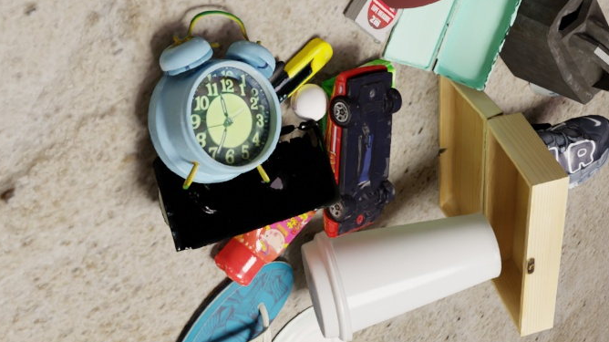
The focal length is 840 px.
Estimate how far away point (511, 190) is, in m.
0.998
